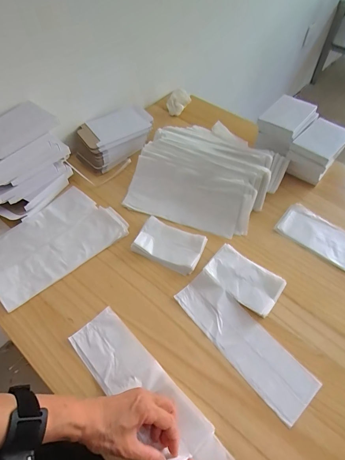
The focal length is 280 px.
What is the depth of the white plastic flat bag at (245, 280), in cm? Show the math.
Edge pixels: (210, 258), (277, 301)
True size ~ 14.3 cm
Size in the image = sqrt((277 - 210)**2 + (301 - 258)**2) = 80 px
Distance = focal length * true size / size in the image = 280 * 14.3 / 80 = 50.0 cm
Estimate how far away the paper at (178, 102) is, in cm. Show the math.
Edge pixels: (186, 92), (169, 113)
True size ~ 8.1 cm
Size in the image = sqrt((186 - 169)**2 + (113 - 92)**2) = 27 px
Distance = focal length * true size / size in the image = 280 * 8.1 / 27 = 84.0 cm
